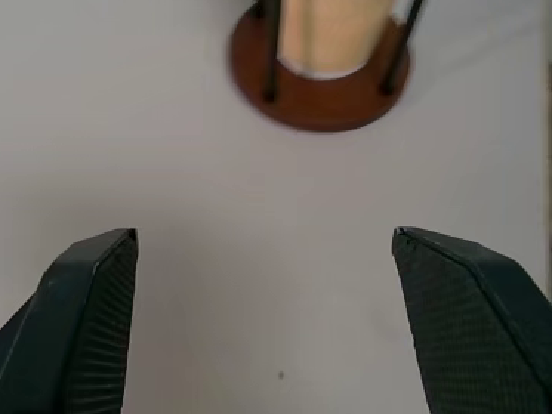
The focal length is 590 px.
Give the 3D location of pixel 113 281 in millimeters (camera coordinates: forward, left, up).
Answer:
(79, 23, -10)

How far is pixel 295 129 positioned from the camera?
12.26 inches

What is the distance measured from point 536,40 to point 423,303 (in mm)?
300

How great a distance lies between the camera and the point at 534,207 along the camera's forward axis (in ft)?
0.982

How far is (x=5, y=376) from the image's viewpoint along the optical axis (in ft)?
0.197

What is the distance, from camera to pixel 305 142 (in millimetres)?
308

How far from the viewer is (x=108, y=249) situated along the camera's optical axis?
0.081m

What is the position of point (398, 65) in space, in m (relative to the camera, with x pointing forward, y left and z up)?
(0.305, -0.062, 0.072)

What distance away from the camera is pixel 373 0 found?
26.7 centimetres

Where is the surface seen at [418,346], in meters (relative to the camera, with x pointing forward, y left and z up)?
(0.098, -0.023, -0.023)

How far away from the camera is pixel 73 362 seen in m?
0.062

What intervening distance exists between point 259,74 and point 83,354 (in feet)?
0.870

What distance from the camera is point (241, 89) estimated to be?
314mm

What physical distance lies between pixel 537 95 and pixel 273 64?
0.148m

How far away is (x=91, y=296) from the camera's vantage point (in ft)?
0.229
